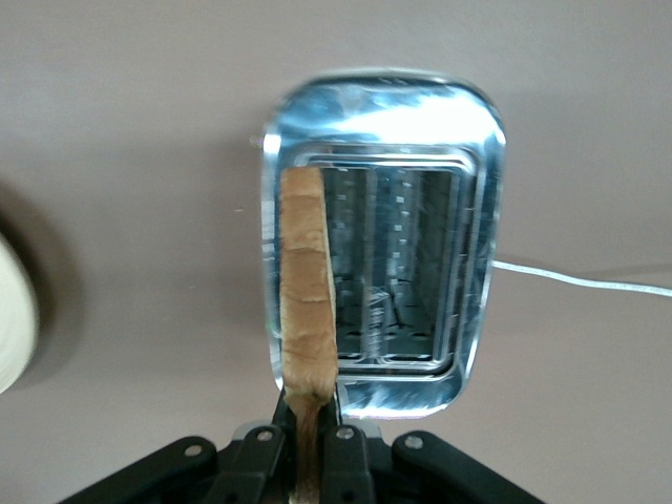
Is the toaster located at (478, 210) more remote from the camera than the toast located at (307, 284)? Answer: Yes.
For the spot at (520, 257) and the spot at (285, 40), whose distance to the camera is larger? Answer: The spot at (520, 257).
Depth of the spot at (189, 448) from the viewer (centimetres)? Answer: Roughly 10.8 centimeters.
